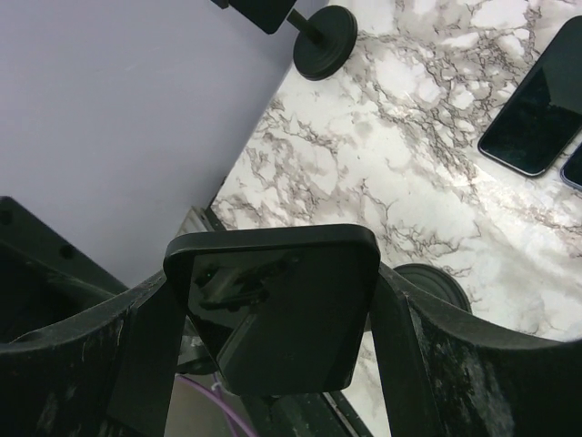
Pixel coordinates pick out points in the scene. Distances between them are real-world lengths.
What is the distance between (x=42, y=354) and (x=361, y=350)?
1.366ft

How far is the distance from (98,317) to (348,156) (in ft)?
1.426

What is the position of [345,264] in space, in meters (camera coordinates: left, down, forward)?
(-0.017, 0.015, 0.120)

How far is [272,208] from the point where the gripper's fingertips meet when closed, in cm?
42.5

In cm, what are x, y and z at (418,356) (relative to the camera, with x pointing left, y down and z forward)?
(-3.0, 3.3, 8.6)

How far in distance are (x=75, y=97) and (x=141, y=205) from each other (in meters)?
0.216

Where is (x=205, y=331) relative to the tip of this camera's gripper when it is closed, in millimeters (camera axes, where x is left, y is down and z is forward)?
(31, 27, 2)

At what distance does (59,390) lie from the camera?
0.209 ft

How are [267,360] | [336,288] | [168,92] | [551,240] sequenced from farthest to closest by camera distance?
1. [168,92]
2. [551,240]
3. [267,360]
4. [336,288]

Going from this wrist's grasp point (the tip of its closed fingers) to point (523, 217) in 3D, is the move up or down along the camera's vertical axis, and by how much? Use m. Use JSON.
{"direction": "up", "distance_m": 0.023}

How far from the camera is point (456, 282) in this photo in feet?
1.224

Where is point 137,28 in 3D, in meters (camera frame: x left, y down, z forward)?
(0.211, -0.260, 0.480)

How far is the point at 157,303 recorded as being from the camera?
109mm

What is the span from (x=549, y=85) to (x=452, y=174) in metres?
0.119

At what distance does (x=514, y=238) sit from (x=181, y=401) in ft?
1.883

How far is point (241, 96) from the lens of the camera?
2.058ft

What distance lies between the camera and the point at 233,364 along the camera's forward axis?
173mm

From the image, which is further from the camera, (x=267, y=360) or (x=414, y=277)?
(x=414, y=277)

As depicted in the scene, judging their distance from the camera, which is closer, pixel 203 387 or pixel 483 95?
pixel 483 95

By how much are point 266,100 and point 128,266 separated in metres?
0.427

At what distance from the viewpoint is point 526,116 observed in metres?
0.347

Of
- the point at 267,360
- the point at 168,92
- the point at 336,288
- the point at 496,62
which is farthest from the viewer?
the point at 168,92

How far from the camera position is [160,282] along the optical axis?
0.381 ft

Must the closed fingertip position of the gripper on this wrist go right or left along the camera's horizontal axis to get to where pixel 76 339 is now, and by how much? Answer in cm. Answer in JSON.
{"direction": "left", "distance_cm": 3.8}

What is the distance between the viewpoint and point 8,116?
45.9 cm

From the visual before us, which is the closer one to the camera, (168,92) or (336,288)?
(336,288)

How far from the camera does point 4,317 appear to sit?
18.2cm
